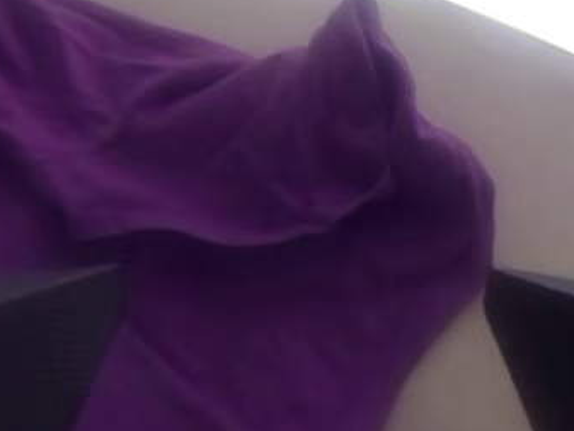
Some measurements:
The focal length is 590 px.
how much farther is pixel <266, 116> compared to pixel <545, 370>
Measure in millimeters. 198 millimetres
Quick one: depth of pixel <278, 45> in millimeters? 362 millimetres
quick check: pixel <162, 365> or pixel <86, 309> closer to cam? pixel <86, 309>
Answer this for the image: pixel <539, 319> closer to the camera than pixel <430, 329>? True or false? true
What is the Euclidean distance between pixel <86, 309> and pixel <266, 116> in millimeters? 203 millimetres
Pixel <430, 329> from pixel <278, 45>, distance in millimeters? 201 millimetres
distance pixel <545, 370> and pixel <162, 365>
Measure in millimeters. 201 millimetres
